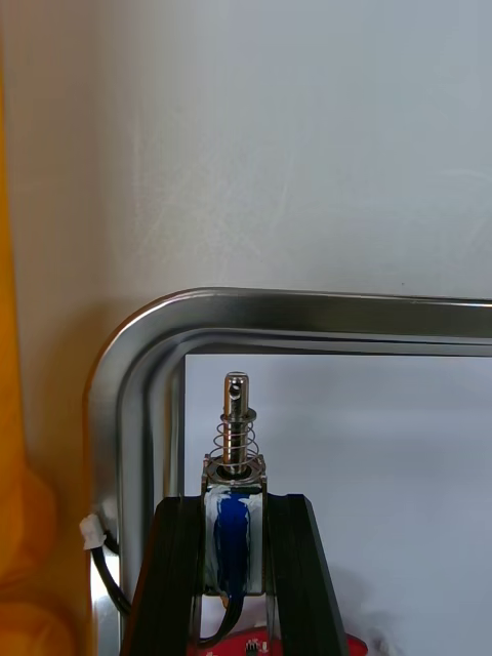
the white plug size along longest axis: 1.1 centimetres.
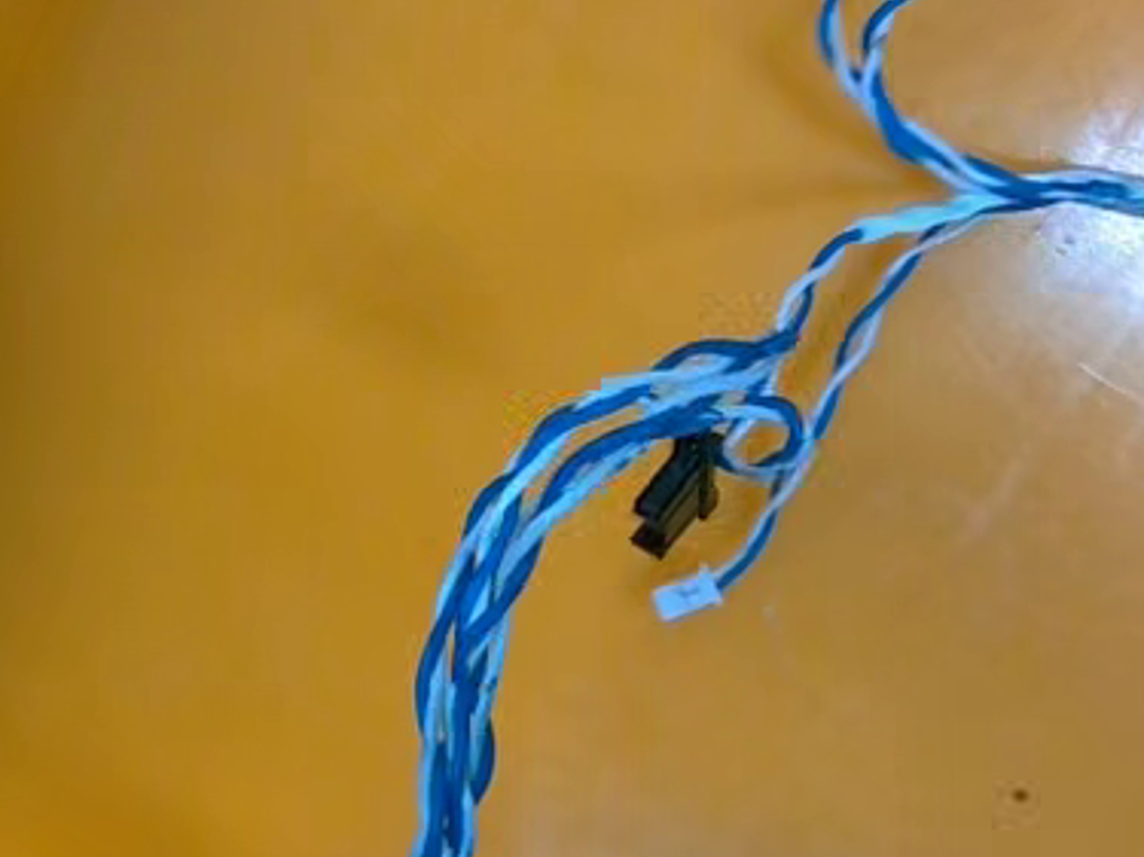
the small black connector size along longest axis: 1.9 centimetres.
